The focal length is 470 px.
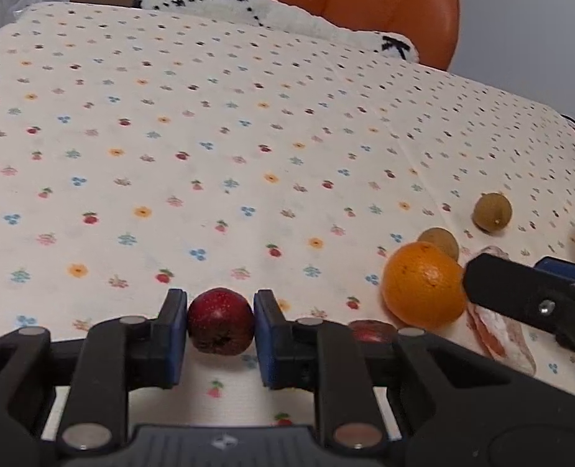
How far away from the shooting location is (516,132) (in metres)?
0.47

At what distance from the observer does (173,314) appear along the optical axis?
12.7 cm

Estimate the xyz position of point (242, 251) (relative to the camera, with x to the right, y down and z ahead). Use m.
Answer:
(-0.021, 0.009, 0.222)

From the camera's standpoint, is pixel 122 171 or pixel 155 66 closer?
pixel 122 171

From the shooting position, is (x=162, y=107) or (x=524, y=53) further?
(x=524, y=53)

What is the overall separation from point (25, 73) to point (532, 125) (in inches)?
21.35

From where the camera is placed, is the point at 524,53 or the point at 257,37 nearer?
the point at 257,37

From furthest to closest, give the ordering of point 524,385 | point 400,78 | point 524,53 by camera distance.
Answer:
point 524,53 > point 400,78 > point 524,385

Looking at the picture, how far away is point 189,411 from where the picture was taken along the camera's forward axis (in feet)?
0.52

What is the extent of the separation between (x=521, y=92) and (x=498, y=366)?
4.654ft

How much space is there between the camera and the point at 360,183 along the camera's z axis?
29.6 cm

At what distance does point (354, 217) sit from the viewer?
0.27 meters

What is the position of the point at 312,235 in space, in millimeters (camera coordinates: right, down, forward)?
(13, 1, 246)

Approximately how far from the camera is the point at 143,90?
299mm

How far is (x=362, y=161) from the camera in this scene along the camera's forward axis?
12.40 inches

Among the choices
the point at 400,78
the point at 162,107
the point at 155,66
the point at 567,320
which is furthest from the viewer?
the point at 400,78

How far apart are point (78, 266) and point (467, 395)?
0.538 ft

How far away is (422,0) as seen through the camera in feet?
2.27

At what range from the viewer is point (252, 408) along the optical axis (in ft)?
0.55

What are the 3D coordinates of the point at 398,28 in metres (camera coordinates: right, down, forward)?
(0.200, -0.343, 0.725)

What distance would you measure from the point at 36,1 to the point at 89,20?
3.687 ft

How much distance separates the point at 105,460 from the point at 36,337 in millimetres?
47

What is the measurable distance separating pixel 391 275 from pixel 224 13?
59.3cm
